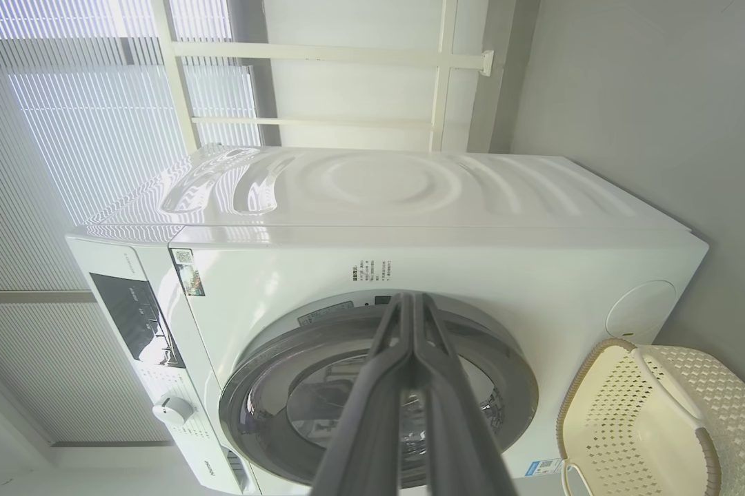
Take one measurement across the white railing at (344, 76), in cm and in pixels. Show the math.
Actual size ~ 93.1 cm
Endpoints: (167, 76), (449, 76)
Apparent size = 449 - 167 = 282 px
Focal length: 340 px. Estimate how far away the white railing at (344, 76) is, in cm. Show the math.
Depth = focal length * actual size / apparent size = 340 * 93.1 / 282 = 112.2 cm
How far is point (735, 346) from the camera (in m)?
0.434
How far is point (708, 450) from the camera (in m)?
0.329
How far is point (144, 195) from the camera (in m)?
0.487
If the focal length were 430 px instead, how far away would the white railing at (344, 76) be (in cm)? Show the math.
Depth = focal length * actual size / apparent size = 430 * 93.1 / 282 = 142.0 cm
